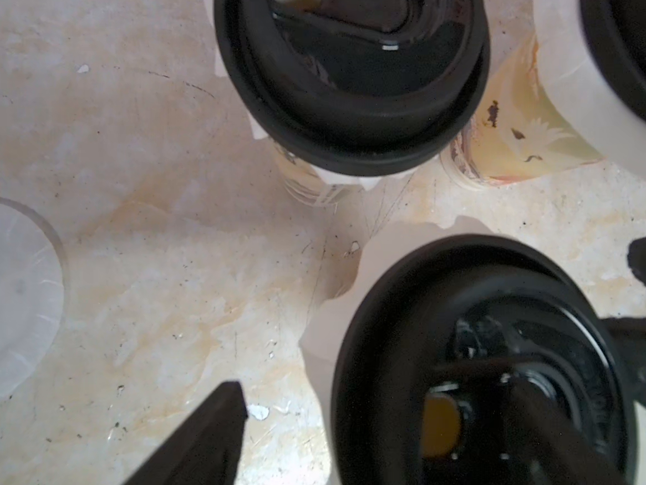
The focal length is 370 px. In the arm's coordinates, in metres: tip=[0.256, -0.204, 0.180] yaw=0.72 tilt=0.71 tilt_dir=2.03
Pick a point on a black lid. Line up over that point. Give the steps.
Black lid: at (479, 378)
Where the gripper would land: (371, 400)
Error right in the picture ≈ 0.024 m
Error up in the picture ≈ 0.007 m
Picture right, in the arm's axes = (cos(yaw), sin(yaw)) = (cos(0.72), sin(0.72)) = (0.752, 0.659)
Picture up, in the arm's axes = (-sin(yaw), cos(yaw)) = (-0.659, 0.752)
Move = error right × picture right + error up × picture up = 0.024 × (0.752, 0.659) + 0.007 × (-0.659, 0.752) = (0.013, 0.021) m
Target = tip + move = (0.256, -0.204) + (0.013, 0.021) = (0.269, -0.183) m
Length of the move = √(0.013² + 0.021²) = 0.025 m
Lined up already (within 0.02 m)? 0.025 ≥ 0.02, so no
